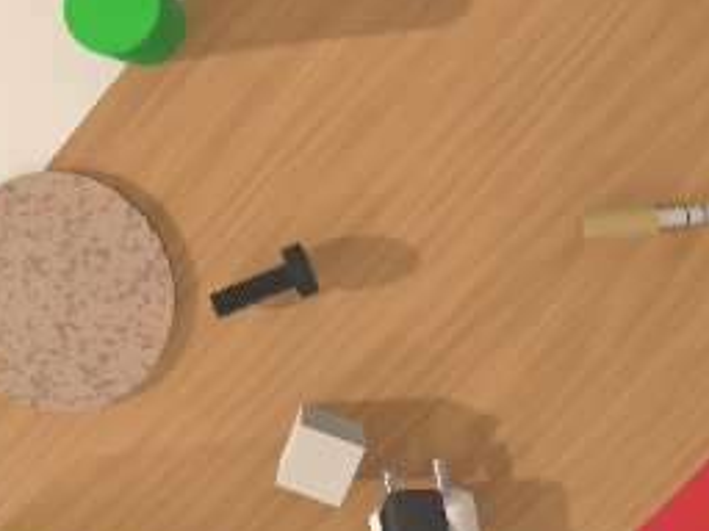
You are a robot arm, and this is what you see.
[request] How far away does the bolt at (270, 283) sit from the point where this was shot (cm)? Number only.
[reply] 28.5
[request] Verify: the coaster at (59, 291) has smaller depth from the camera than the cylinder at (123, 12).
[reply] No.
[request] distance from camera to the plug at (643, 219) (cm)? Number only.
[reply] 28.9
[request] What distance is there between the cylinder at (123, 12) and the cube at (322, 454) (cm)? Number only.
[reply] 16.1
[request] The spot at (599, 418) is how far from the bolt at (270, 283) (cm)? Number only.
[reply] 13.7
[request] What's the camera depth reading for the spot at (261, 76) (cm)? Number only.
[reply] 28.8
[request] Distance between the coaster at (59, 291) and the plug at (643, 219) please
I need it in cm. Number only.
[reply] 21.4
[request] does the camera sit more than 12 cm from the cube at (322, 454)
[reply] Yes.
